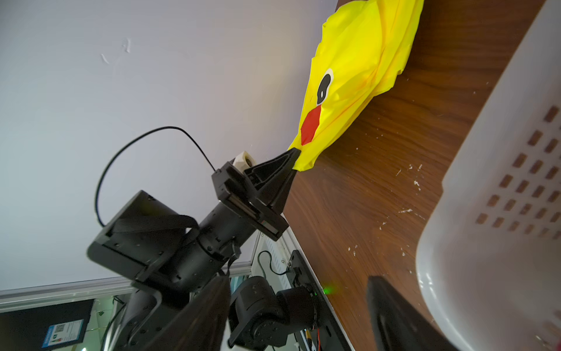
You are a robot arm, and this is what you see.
tool tip to the yellow fabric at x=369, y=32, in tool frame
Answer in a sentence. Measured from the fingertips in the gripper frame, the yellow fabric lies 8.9cm to the right, 12.6cm up and 21.0cm forward.
